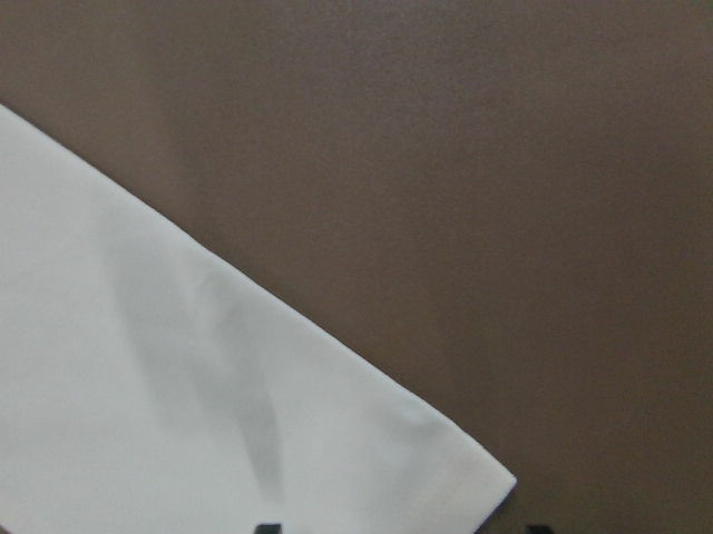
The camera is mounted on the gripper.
Compute the depth of pixel <13, 448> in camera coordinates.
approximately 19.0 cm

What's the depth of pixel <475, 184> in this frame?
approximately 16.2 cm

What depth does the camera see pixel <273, 137> at?
approximately 17.1 cm

Pixel <511, 211> is how far from pixel <182, 234>?
approximately 10.9 cm

How much distance separates the camera from pixel <91, 134>?
approximately 18.1 cm

What's the depth to pixel <182, 234>?
approximately 17.6 cm

